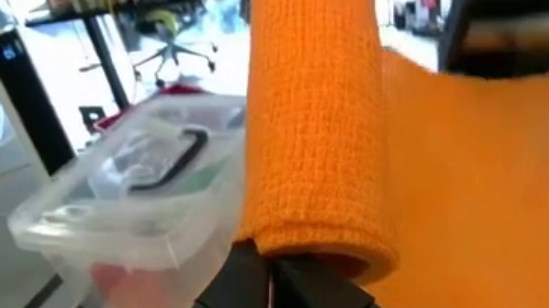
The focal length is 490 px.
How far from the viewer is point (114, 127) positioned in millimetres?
537

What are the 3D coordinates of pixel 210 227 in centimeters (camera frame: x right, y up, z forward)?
(-5.0, -5.7, 37.1)

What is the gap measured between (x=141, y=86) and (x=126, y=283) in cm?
325.5

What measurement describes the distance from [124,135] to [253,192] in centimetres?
44.4

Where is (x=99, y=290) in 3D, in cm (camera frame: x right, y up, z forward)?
(-16.6, -12.9, 43.9)

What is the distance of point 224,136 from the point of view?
0.47m

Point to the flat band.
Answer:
(545, 194)

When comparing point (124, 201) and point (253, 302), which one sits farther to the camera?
point (124, 201)

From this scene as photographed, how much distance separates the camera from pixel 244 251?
98 mm

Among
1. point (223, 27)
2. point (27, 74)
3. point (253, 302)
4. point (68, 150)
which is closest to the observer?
point (253, 302)

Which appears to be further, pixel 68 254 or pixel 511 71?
pixel 68 254

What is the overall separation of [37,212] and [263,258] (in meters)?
0.39

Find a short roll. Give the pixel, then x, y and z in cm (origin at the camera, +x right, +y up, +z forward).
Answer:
[313, 86], at (0.8, 1.5, 11.3)

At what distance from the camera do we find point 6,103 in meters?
1.63

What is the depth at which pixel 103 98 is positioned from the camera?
3.45 meters

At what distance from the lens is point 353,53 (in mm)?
121

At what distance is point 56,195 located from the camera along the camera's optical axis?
43.4 centimetres

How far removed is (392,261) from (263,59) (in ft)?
0.18

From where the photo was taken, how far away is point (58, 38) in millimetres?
3992
